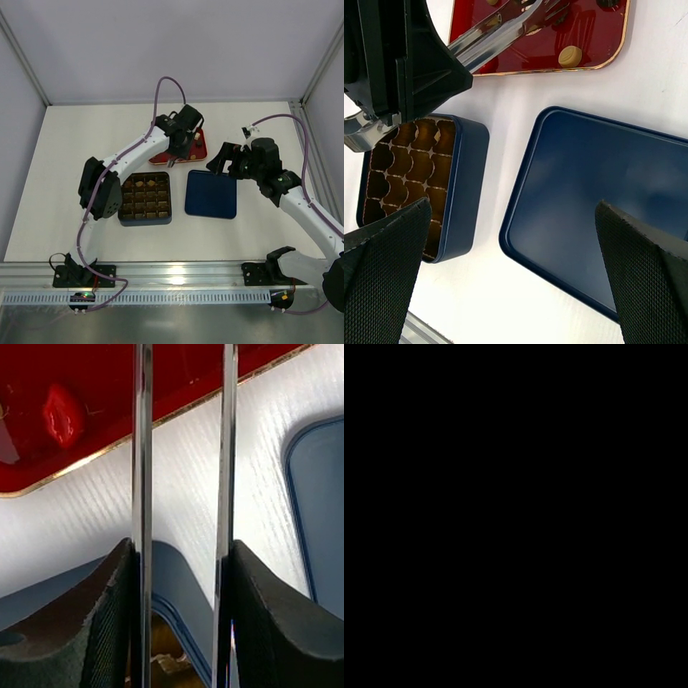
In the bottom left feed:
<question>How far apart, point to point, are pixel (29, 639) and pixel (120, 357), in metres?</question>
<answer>0.183 metres</answer>
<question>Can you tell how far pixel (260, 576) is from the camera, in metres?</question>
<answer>0.109 metres</answer>
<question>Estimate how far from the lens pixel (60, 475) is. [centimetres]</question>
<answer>23.6 centimetres</answer>
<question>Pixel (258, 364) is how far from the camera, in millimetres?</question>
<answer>207 millimetres</answer>
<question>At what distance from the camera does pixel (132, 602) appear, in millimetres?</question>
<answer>123 millimetres</answer>
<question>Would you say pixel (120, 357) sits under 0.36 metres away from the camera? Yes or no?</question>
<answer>yes</answer>
